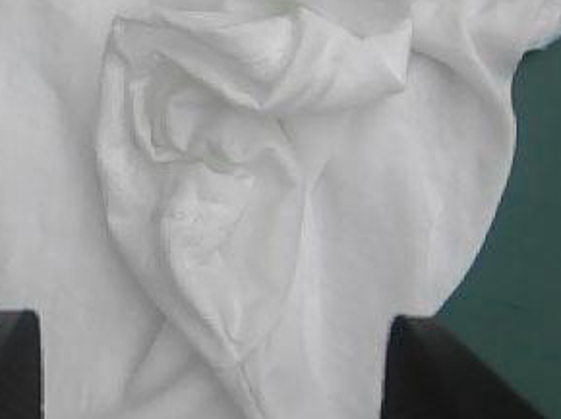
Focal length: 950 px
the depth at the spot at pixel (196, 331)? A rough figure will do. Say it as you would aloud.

thirty-two centimetres

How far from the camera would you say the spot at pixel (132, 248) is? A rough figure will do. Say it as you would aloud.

thirty-two centimetres

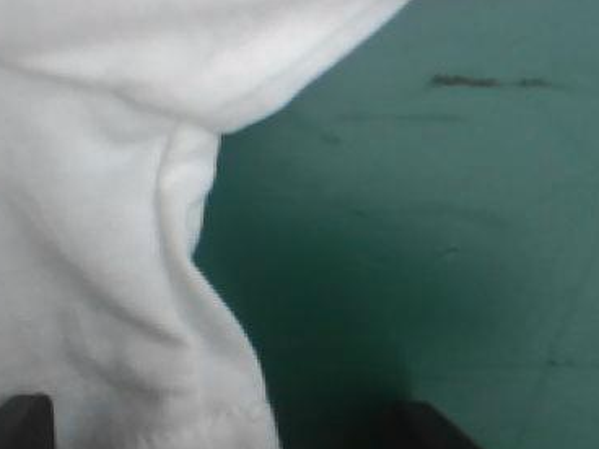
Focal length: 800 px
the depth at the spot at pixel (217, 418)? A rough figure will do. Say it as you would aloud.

twelve centimetres

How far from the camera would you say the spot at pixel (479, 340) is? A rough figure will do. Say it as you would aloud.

thirteen centimetres

